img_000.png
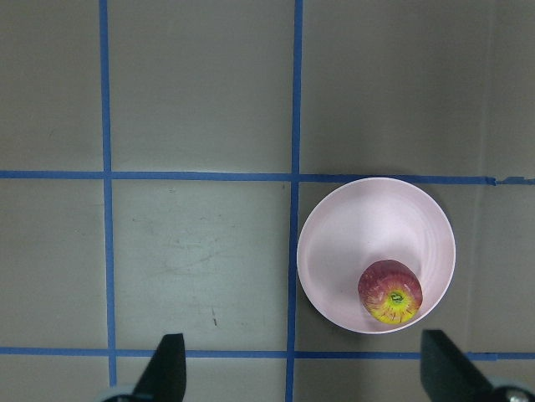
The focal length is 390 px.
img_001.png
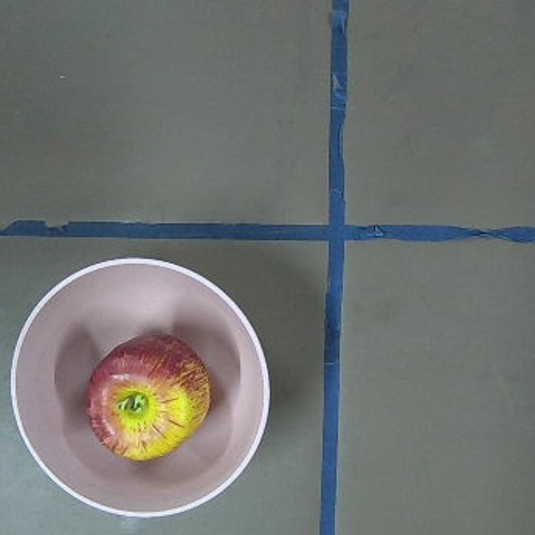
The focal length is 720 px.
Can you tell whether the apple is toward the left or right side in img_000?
right

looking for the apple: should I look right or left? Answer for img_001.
left

